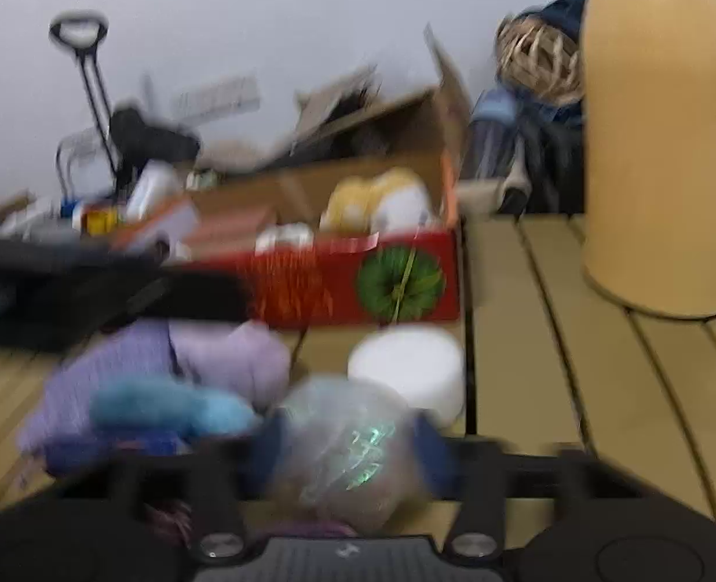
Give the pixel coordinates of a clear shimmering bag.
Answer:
[349, 441]

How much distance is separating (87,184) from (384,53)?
1.009 m

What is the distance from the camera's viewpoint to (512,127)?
0.561 m

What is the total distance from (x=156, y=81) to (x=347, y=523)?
48.46 inches

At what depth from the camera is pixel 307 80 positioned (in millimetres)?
956

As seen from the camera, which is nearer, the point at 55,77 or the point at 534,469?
the point at 534,469

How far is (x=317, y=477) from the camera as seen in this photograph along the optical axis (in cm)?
12.1

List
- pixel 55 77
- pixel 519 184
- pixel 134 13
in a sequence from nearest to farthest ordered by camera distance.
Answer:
pixel 519 184
pixel 134 13
pixel 55 77

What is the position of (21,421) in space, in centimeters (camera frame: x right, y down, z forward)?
(-28.2, 10.4, 26.7)

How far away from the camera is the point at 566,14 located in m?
0.640

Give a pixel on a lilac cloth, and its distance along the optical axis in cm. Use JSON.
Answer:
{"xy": [233, 357], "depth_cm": 23.7}

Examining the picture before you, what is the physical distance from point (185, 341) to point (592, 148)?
0.311 m

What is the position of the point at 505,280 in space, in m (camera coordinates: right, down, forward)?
(0.117, -0.009, 0.331)

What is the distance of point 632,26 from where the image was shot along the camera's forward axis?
7.38 inches

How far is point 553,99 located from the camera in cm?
71.9

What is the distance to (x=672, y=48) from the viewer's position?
0.172 metres

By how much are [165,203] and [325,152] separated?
0.218 m

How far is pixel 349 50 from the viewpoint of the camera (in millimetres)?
902

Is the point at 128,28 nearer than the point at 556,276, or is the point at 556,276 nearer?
the point at 556,276
